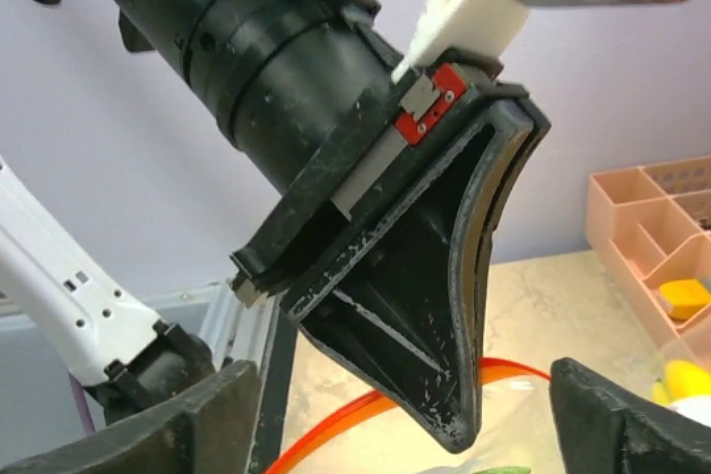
> my fingertips and the white slider at <479, 23>: how far apart? Answer in cm.
9.4 cm
